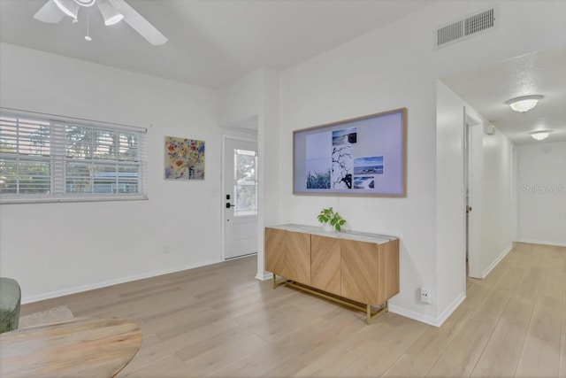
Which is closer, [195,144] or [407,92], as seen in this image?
[407,92]

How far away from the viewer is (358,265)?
2.55 m

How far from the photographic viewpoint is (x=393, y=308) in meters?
2.71

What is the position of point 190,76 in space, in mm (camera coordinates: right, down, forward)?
(-1300, -1580, 3982)

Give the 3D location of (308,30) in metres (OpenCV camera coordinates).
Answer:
(0.25, -1.59, 2.85)

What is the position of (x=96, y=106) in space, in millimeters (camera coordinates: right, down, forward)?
(-2303, -1018, 3502)

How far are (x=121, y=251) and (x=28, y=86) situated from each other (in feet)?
6.99

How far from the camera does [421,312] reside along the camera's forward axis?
253cm

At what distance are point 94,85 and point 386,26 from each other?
3423mm

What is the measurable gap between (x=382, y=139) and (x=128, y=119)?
3189 millimetres

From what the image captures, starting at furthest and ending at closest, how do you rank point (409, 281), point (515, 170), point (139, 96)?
point (515, 170) → point (139, 96) → point (409, 281)

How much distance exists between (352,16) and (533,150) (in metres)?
3.75

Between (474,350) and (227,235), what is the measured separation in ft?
11.5

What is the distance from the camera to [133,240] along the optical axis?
148 inches

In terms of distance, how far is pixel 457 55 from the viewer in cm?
232

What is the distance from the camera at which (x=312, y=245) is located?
296 centimetres

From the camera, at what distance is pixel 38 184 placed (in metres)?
3.15

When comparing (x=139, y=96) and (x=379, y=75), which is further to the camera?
(x=139, y=96)

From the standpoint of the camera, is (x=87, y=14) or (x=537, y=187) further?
(x=537, y=187)

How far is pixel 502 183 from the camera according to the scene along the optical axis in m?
4.39

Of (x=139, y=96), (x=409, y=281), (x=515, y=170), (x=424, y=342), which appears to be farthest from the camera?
(x=515, y=170)

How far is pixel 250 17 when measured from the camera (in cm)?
261

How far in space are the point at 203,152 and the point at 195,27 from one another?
6.50 feet
